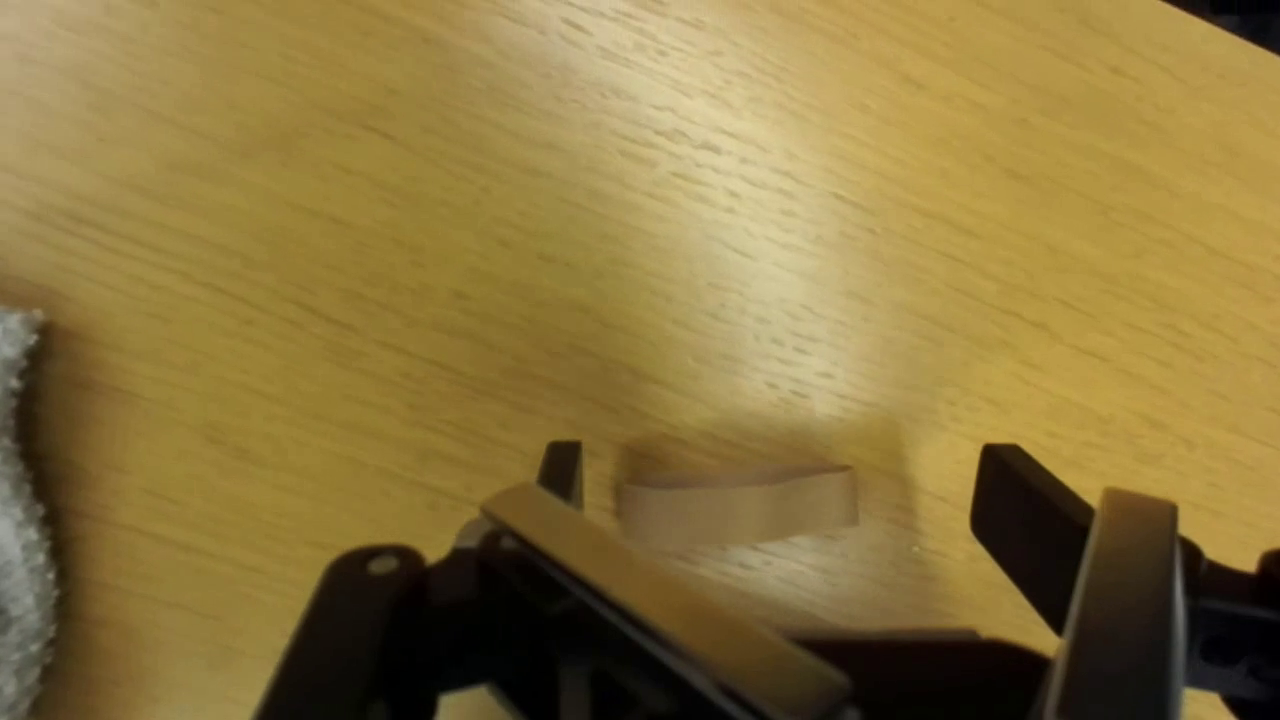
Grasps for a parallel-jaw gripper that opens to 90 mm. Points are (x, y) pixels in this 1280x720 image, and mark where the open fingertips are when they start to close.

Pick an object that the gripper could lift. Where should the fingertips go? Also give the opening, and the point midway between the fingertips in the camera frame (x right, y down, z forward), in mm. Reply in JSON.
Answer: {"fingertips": [[726, 425], [734, 574]], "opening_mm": 36, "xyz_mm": [21, 33, 176]}

